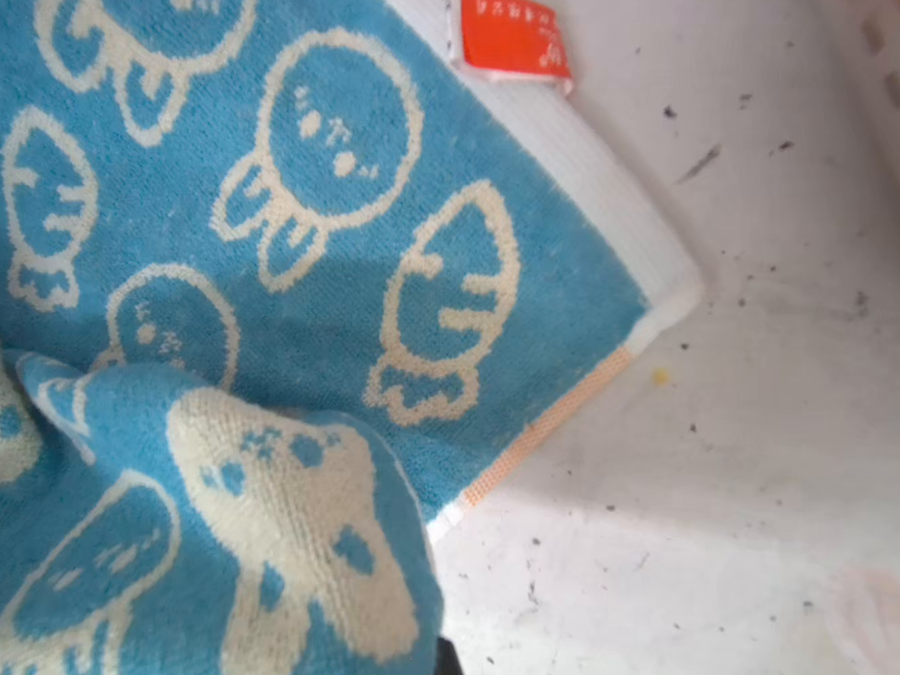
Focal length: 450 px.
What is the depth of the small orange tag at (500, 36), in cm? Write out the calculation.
True size ≈ 2.7 cm
Edge pixels: (461, 28), (565, 49)
Size in pixels = sqrt((565 - 461)^2 + (49 - 28)^2) = 106 px
Depth = focal length * true size / size in pixels = 450 * 2.7 / 106 = 11.5 cm
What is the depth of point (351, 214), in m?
0.132
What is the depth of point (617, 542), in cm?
13.1
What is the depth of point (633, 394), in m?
0.125
